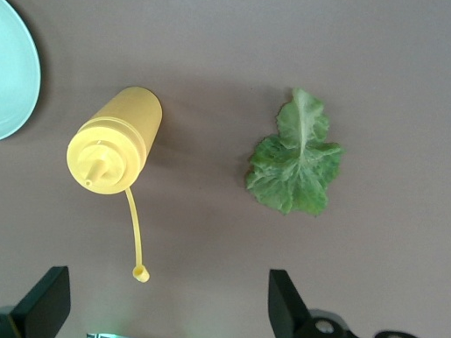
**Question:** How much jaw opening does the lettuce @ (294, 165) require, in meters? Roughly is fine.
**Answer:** 0.11 m

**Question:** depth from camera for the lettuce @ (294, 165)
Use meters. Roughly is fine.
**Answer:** 0.43 m

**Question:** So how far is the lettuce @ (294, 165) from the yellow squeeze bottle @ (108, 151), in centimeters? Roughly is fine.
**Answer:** 25 cm

